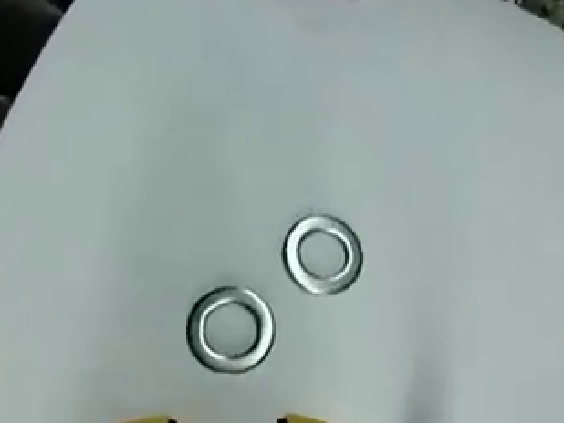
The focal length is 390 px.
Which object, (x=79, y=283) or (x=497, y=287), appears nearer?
(x=79, y=283)

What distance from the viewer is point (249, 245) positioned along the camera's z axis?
17.1 centimetres

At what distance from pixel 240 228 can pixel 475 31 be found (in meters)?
0.28

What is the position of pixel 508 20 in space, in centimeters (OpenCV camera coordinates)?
(24.0, -19.7, 31.2)

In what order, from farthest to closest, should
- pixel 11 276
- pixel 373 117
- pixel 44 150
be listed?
pixel 373 117, pixel 44 150, pixel 11 276

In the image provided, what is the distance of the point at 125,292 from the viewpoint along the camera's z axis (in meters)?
0.15

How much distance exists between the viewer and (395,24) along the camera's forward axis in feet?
0.86

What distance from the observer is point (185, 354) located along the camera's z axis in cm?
14.7

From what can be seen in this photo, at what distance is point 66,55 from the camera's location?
0.700 feet

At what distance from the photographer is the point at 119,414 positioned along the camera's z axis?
0.430 feet

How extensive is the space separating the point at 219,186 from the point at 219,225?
20 millimetres

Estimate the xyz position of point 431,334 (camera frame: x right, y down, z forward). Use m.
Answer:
(0.072, 0.055, 0.165)

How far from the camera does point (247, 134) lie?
198mm

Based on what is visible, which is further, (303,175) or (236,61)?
(236,61)

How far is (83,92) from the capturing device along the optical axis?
0.656 ft

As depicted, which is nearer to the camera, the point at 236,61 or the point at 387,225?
the point at 387,225

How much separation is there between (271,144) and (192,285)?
82 mm

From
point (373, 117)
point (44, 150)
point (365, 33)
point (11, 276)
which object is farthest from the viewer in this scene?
point (365, 33)

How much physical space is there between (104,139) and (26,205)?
5.4 centimetres

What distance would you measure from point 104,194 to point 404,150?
6.29 inches

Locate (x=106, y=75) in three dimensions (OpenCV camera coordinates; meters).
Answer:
(-0.102, -0.085, 0.207)

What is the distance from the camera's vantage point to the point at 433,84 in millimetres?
238

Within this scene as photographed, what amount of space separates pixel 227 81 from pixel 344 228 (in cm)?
10.7
